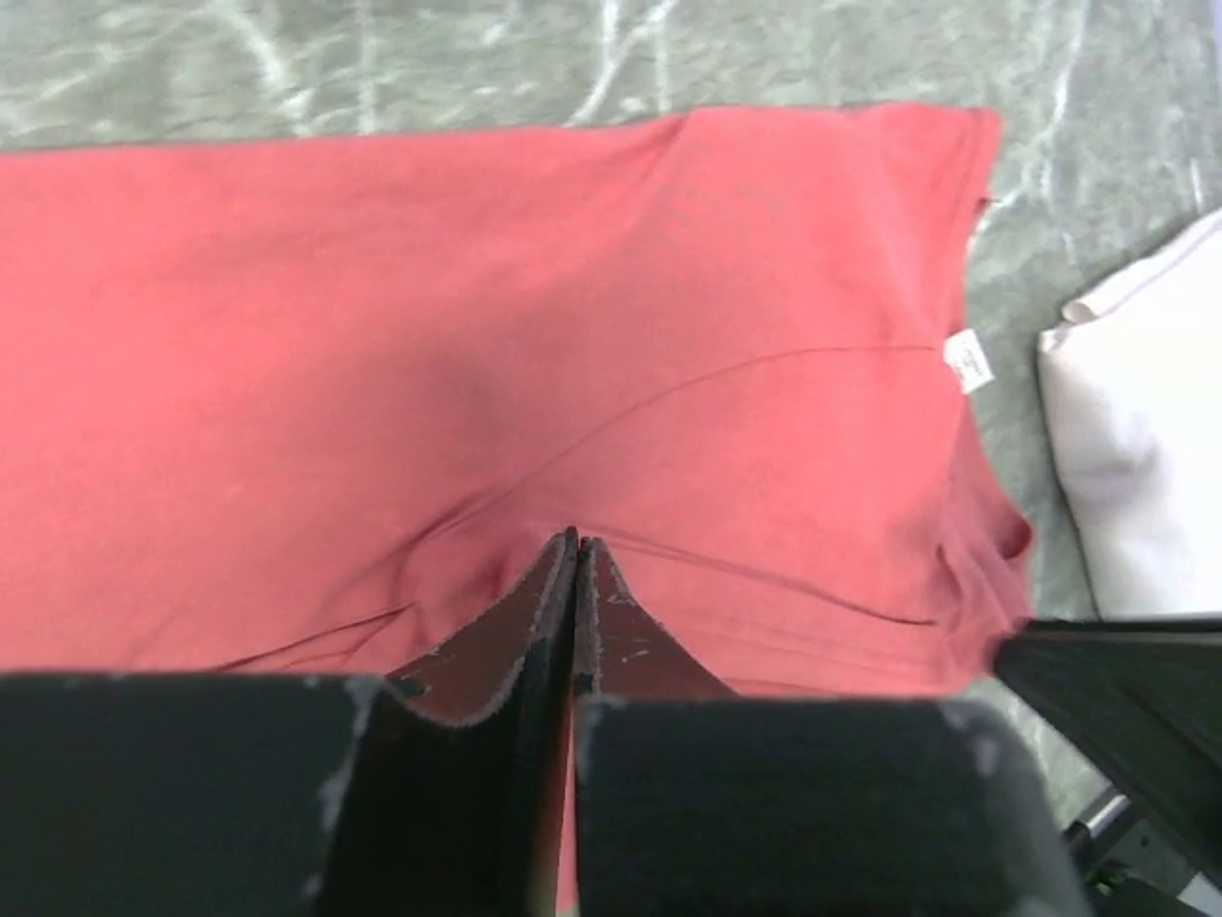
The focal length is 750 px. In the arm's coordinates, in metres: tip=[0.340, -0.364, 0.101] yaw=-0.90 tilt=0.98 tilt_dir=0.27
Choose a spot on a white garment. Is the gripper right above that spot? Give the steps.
White garment: pixel (1131, 363)
Where the gripper would land: (454, 520)
Offset right in the picture ≈ 0.311 m
Offset up in the picture ≈ 0.064 m
Picture right, in the arm's axes = (cos(yaw), sin(yaw)) = (cos(-0.90), sin(-0.90)) = (0.622, -0.783)
Picture up, in the arm's axes = (-sin(yaw), cos(yaw)) = (0.783, 0.622)
Move = offset right × picture right + offset up × picture up = 0.311 × (0.622, -0.783) + 0.064 × (0.783, 0.622) = (0.244, -0.204) m
New position = tip + move = (0.340, -0.364) + (0.244, -0.204) = (0.584, -0.568) m
Length of the move = √(0.244² + (-0.204)²) = 0.318 m
Lined up (within 0.02 m)? 0.318 ≥ 0.02, so no
